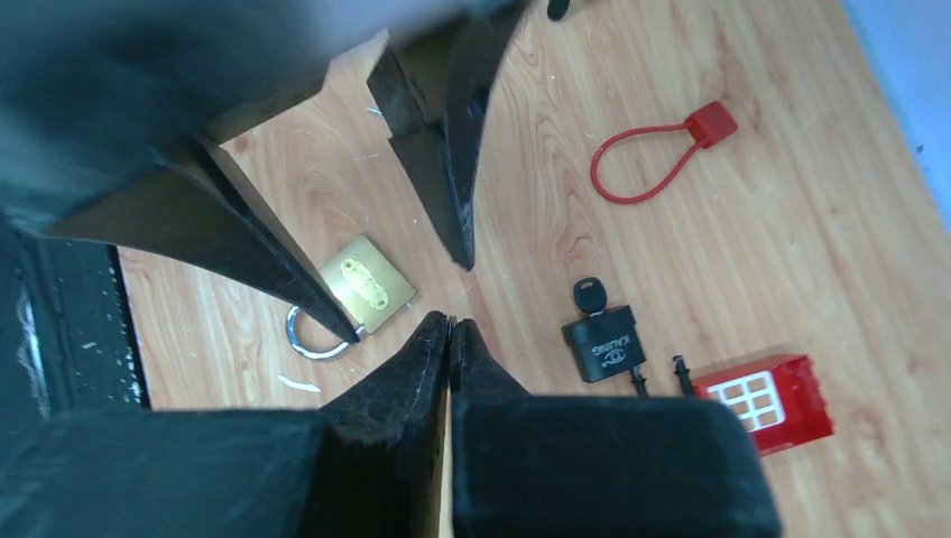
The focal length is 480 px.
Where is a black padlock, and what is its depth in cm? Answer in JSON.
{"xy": [602, 341], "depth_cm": 37.6}
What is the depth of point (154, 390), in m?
0.370
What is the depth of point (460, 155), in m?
0.133
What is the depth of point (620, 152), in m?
0.432
